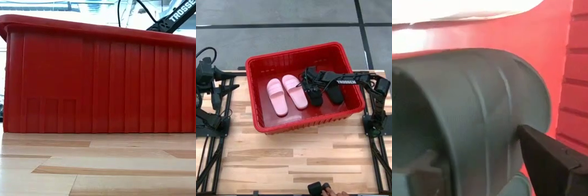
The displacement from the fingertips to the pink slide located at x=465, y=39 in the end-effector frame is two centimetres left, five centimetres up and four centimetres forward.
